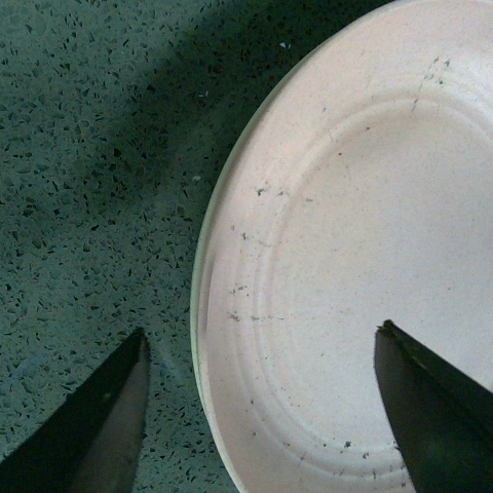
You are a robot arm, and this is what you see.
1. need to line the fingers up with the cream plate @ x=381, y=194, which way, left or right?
right
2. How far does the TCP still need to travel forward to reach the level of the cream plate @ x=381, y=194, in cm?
8.8
